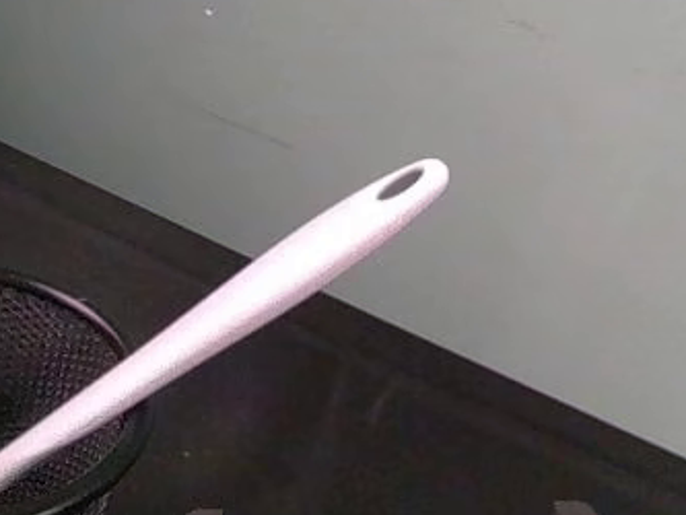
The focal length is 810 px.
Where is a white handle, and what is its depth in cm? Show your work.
Location: (349, 231)
Edges: (187, 312), (215, 353)
Size in pixels = √((215 - 187)² + (353 - 312)²) = 50 px
Actual size ≈ 1.1 cm
Distance from the camera = focal length · actual size / size in pixels = 810 · 1.1 / 50 = 17.8 cm
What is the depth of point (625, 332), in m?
0.730
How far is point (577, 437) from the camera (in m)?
0.399
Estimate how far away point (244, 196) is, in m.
0.797
